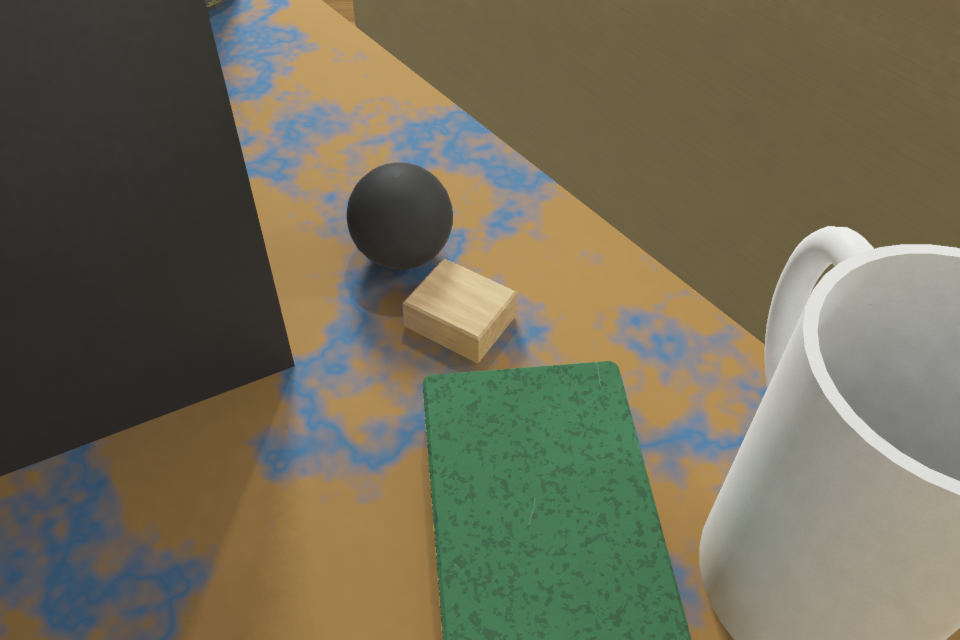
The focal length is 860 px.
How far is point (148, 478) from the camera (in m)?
0.271
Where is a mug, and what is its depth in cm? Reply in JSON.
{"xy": [824, 477], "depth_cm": 17.7}
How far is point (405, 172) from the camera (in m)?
0.308
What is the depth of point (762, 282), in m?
0.656
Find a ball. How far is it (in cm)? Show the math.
Position in the image: (399, 215)
Edge pixels: (367, 173), (431, 259)
Size in pixels = √((431 - 367)² + (259 - 173)²) = 107 px
True size ≈ 3.8 cm
Distance from the camera = focal length × true size / size in pixels = 860 × 3.8 / 107 = 30.5 cm
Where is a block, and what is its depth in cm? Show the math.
Position in the image: (460, 310)
Edge pixels: (417, 287), (503, 330)
Size in pixels = √((503 - 417)² + (330 - 287)²) = 96 px
True size ≈ 3.5 cm
Distance from the camera = focal length × true size / size in pixels = 860 × 3.5 / 96 = 31.4 cm
